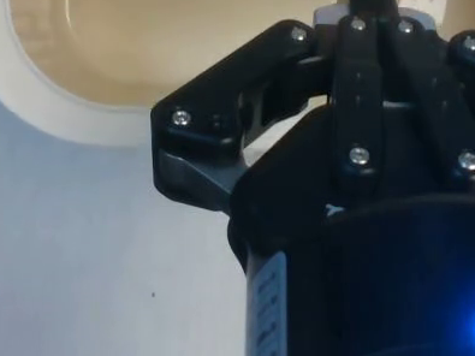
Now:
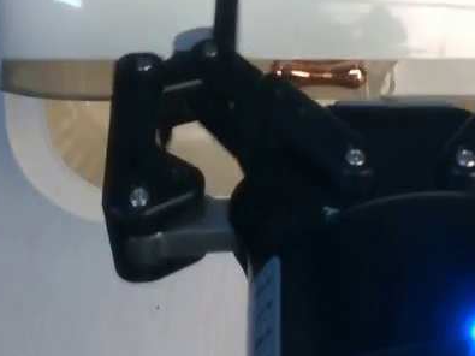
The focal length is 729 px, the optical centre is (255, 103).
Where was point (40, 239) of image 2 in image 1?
[12, 206]
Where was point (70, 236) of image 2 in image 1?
[49, 202]
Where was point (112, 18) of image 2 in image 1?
out of view
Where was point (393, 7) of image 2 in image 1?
out of view
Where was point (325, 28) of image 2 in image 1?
out of view
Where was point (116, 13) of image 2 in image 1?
out of view
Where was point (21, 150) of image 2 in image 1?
out of view
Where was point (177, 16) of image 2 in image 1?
out of view
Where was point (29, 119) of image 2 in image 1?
out of view
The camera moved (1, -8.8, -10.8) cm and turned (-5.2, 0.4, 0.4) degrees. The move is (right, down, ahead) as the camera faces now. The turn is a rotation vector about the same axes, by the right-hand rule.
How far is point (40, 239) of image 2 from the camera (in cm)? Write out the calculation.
Same point in image 1: (12, 206)
Lens distortion: small
Without the rotation = (12, 206) rotated by (5.2, -0.4, -0.4) degrees = (9, 141)
Disparity in y = 141 - 239 = -98 px
Pixels from centre = 141 - 103 = 38 px
Depth = (focal length × move down - pixels from centre × move ahead) / disparity = (729 × (-8.8) - 38 × (-10.8)) / (-98) = (-6415.2 - (-410.4)) / (-98) = -6004.8 / (-98) = 61.3 cm
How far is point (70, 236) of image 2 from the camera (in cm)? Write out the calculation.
Same point in image 1: (49, 202)
Lens distortion: small
Without the rotation = (49, 202) rotated by (5.2, -0.4, -0.4) degrees = (46, 137)
Disparity in y = 137 - 236 = -99 px
Pixels from centre = 137 - 103 = 34 px
Depth = (focal length × move down - pixels from centre × move ahead) / disparity = (729 × (-8.8) - 34 × (-10.8)) / (-99) = (-6415.2 - (-367.2)) / (-99) = -6048 / (-99) = 61.1 cm
